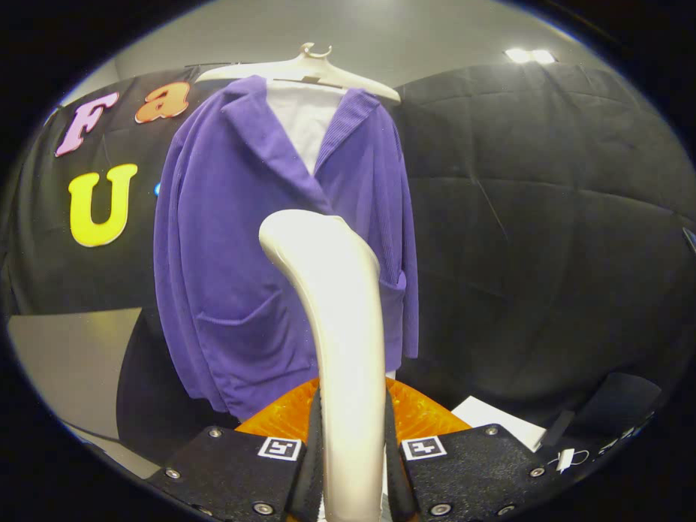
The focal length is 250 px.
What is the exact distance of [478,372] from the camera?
64.4cm

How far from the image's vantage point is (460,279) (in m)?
0.725

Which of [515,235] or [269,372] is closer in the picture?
[269,372]

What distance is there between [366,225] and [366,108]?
0.213 m

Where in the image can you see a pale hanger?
(308, 69)

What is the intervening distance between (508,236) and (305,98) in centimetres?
62.5

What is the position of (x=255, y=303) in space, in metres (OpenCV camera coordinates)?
(-0.120, 0.061, 0.300)

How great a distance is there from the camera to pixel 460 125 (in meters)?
0.671

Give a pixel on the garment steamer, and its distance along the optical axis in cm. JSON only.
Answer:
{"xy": [338, 332], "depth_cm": 11.7}

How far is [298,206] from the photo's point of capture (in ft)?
0.981

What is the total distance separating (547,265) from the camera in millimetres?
487

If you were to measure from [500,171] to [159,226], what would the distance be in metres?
0.812

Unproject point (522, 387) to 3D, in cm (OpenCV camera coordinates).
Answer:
(53.2, 43.2, 50.5)

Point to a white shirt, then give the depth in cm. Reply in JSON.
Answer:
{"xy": [304, 122], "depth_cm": 30.1}

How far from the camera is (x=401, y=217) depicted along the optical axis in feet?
1.270

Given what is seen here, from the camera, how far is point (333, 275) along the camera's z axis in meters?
0.131

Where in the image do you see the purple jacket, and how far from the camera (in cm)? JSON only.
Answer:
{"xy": [225, 249], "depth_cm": 27.8}

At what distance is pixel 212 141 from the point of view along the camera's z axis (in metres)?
0.243

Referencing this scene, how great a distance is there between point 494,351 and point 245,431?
768 millimetres

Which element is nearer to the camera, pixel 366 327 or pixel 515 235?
pixel 366 327

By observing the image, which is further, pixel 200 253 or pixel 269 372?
pixel 269 372
